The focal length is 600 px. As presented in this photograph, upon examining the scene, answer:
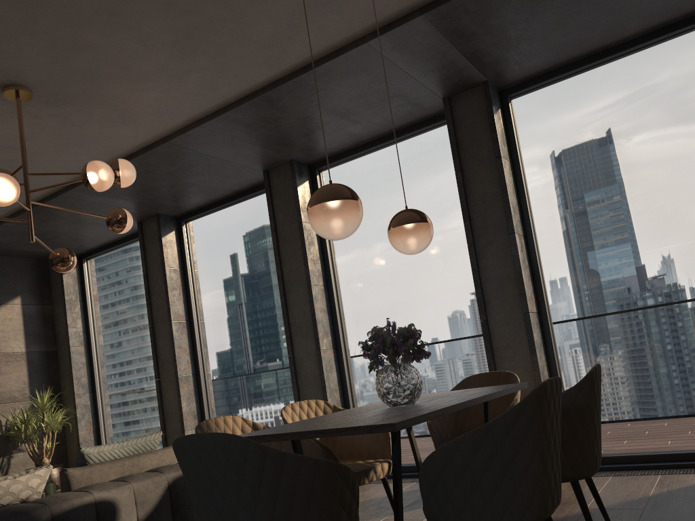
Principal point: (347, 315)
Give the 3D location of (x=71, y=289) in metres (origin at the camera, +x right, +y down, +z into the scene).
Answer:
(-3.54, -0.33, 7.69)

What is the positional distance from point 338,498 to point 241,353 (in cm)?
461

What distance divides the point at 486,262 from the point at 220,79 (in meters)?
2.34

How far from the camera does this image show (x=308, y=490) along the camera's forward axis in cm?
180

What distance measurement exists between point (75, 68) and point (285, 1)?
1394mm

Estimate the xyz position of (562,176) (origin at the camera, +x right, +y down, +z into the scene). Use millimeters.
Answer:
(1635, -1056, 4563)

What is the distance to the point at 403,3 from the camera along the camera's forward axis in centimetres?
354

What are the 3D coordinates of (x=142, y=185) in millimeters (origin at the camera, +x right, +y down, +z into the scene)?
(-1948, -1237, 5707)

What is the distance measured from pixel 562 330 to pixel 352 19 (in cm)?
266

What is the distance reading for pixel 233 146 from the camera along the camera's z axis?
5.10 meters

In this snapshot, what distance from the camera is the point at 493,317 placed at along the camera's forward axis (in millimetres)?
4582

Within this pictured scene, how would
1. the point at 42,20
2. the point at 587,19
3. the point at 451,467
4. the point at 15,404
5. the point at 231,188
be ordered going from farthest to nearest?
1. the point at 15,404
2. the point at 231,188
3. the point at 587,19
4. the point at 42,20
5. the point at 451,467

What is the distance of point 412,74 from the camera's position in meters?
4.31

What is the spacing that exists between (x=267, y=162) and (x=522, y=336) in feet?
9.25

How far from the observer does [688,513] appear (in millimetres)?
3046

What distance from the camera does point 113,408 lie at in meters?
7.53

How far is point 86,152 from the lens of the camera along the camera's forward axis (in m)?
4.91

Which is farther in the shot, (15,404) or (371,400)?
(15,404)

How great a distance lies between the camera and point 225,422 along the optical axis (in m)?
2.93

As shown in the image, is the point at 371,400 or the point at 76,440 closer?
the point at 371,400

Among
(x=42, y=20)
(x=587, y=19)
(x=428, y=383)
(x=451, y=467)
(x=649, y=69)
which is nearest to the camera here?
(x=451, y=467)

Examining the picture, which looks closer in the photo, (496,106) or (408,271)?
(496,106)

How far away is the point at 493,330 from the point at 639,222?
1.28 metres
